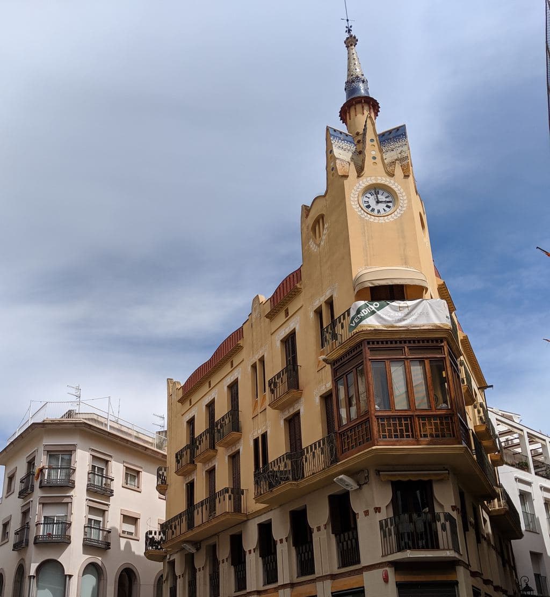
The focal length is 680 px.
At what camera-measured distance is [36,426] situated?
147 feet

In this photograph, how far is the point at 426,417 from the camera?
20.9 m

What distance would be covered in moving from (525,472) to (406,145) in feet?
79.9

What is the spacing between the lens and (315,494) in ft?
79.5

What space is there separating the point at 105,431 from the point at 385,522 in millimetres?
29217

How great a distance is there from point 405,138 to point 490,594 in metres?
17.7

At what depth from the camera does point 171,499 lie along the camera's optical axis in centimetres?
3716

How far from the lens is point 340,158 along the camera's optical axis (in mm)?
27484

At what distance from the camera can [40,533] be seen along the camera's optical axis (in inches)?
1641

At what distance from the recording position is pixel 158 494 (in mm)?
49500

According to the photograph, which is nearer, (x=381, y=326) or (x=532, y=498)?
(x=381, y=326)

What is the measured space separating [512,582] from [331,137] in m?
22.8

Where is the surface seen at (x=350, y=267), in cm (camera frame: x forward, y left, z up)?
(2464, -271, 111)

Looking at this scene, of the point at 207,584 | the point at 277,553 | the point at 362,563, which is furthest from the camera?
the point at 207,584

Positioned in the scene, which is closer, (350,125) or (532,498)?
(350,125)

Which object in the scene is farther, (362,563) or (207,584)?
(207,584)

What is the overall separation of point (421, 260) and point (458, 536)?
31.3 ft

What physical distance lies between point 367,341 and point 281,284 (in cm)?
880

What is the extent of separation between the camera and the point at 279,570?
82.9 feet

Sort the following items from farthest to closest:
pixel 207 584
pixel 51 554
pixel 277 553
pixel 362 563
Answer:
pixel 51 554
pixel 207 584
pixel 277 553
pixel 362 563

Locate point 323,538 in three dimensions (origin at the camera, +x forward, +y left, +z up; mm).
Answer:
(23172, -1645, -8113)

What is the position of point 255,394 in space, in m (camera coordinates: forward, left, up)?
(30.66, 0.85, -4.32)

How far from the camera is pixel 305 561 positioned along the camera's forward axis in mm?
24297
